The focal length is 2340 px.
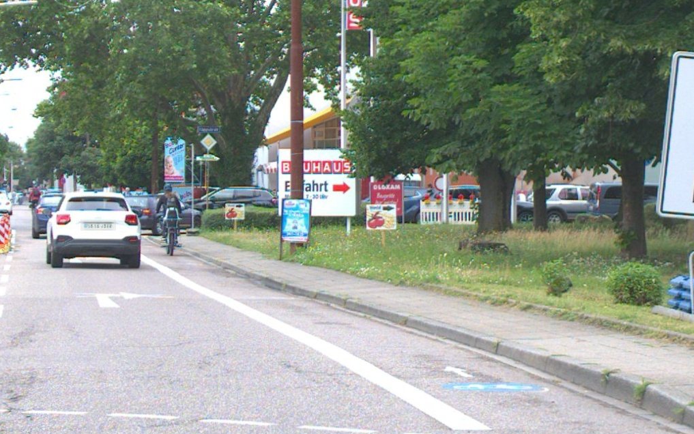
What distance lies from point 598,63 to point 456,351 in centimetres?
2178

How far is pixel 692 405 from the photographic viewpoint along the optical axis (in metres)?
15.5

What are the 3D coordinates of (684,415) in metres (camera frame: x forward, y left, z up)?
(15.16, -2.17, -1.27)

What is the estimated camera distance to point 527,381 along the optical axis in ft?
56.9

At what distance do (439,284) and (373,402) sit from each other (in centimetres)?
1503

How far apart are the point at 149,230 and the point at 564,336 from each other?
26014 mm

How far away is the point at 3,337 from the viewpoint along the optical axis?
2127 cm

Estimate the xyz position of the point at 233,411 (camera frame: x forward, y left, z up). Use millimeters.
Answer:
(14747, 721, -1219)

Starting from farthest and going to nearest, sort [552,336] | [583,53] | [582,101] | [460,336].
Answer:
[582,101], [583,53], [460,336], [552,336]

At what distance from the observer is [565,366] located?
60.9ft

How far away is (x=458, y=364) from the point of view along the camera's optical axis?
60.6 ft

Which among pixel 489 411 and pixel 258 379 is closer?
pixel 489 411

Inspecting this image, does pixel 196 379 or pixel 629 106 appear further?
pixel 629 106

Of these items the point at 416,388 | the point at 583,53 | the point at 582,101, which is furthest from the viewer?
the point at 582,101

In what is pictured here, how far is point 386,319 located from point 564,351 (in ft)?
16.7

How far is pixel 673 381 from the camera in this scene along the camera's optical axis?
52.7ft

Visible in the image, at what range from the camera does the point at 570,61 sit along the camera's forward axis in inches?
1527

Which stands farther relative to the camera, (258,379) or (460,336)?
(460,336)

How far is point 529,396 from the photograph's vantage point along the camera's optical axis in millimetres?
16044

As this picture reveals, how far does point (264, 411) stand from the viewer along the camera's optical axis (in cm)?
1478

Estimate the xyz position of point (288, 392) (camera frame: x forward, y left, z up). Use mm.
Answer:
(16048, 405, -1200)

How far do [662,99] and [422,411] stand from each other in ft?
81.0

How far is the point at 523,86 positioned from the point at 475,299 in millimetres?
15598
